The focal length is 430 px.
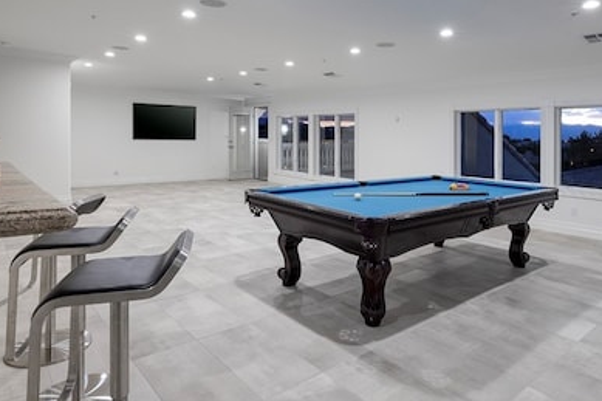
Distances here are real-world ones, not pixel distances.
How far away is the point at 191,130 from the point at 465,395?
33.9 feet

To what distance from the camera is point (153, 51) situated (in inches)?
230

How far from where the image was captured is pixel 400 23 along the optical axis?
3996 mm

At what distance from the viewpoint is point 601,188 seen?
18.3 ft

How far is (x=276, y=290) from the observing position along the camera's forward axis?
3.67 meters

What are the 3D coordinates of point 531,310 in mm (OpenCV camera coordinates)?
(1725, 805, 3199)

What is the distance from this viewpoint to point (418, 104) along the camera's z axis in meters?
7.77

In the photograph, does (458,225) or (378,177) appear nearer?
(458,225)

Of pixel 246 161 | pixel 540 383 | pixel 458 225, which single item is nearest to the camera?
pixel 540 383

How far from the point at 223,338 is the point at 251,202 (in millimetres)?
1232

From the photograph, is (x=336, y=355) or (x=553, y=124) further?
(x=553, y=124)

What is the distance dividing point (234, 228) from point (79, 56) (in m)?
3.63

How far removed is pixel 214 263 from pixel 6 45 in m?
4.50

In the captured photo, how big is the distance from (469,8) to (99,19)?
363 cm

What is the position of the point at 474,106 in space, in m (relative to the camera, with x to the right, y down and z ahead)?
(2.93, -1.60, 6.90)

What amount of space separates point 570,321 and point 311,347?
1.85 m

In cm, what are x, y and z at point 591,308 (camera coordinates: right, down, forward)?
(221, 81, 323)

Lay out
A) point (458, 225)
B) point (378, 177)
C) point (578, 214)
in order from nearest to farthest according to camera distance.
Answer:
1. point (458, 225)
2. point (578, 214)
3. point (378, 177)

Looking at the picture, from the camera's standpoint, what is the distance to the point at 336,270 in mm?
4170

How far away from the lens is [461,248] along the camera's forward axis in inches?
194

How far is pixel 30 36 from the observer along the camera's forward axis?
17.3 ft

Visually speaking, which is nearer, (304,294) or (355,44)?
(304,294)

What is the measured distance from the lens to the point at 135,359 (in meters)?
2.60
